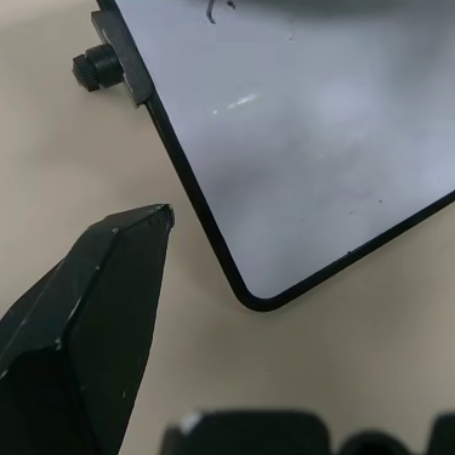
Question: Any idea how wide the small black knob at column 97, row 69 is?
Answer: 1.4 cm

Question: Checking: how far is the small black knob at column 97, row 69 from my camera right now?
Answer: 15.0 cm

